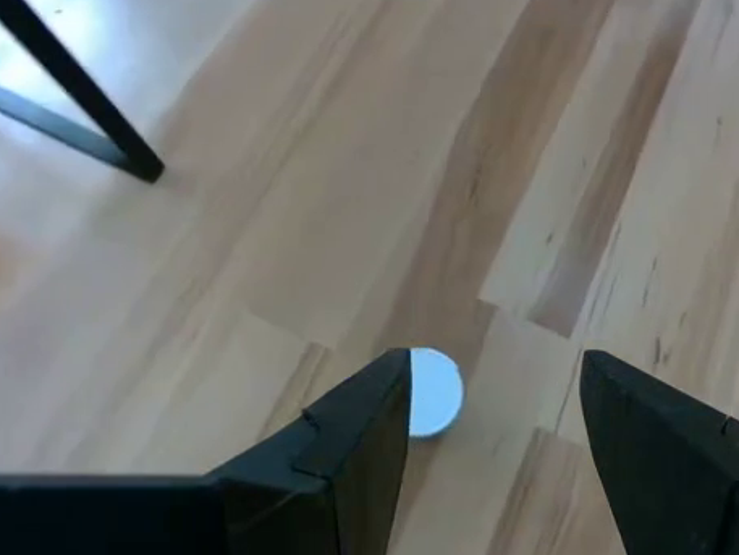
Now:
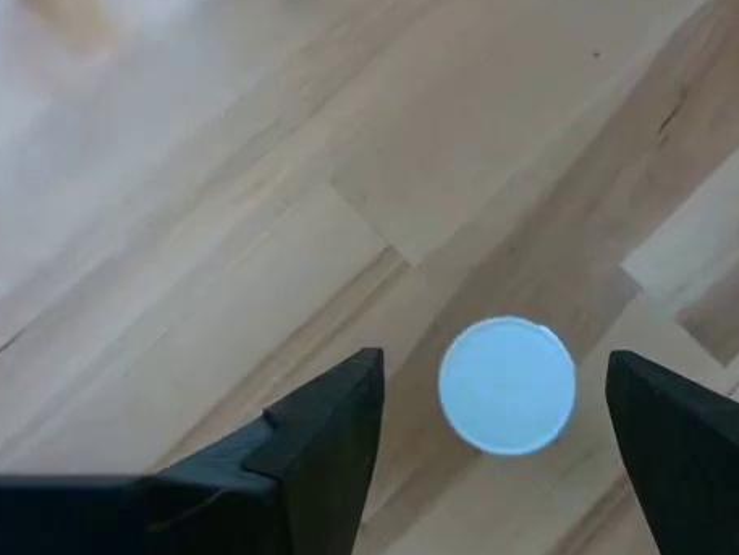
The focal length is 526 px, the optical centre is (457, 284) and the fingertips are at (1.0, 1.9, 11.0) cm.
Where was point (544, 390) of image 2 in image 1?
[442, 394]
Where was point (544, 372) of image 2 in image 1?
[442, 384]
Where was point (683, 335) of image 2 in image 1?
[535, 328]
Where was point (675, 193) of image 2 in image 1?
[497, 232]
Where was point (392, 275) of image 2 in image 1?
[321, 359]
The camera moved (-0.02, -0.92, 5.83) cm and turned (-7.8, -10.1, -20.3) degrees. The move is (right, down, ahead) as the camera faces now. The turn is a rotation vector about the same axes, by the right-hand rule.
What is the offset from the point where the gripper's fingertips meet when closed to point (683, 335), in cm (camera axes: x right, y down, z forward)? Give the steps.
Same point in image 1: (535, 328)
Lens distortion: small
Corrected for the turn = (535, 328) rotated by (7.8, 10.1, 20.3) degrees = (622, 300)
Shift in x = 622 - 683 = -61 px
Pixels from centre = 622 - 457 = 165 px
Depth = (focal length × move right - pixels from centre × move ahead) / shift = (526 × (-0.02) - 165 × 5.83) / (-61) = (-10.52 - 961.95) / (-61) = -972.47 / (-61) = 15.9 cm
Right of the camera = (x - centre x) × depth / focal length = (683 - 457) × 15.9 / 526 = 6.8 cm
Down from the camera = (y - centre y) × depth / focal length = (335 - 284) × 15.9 / 526 = 1.5 cm
Offset = (right, down, depth) - fingertips = (6.8, 1.5, 15.9) - (1.0, 1.9, 11.0) = (5.8, -0.4, 4.9) cm
Between the fingers? no
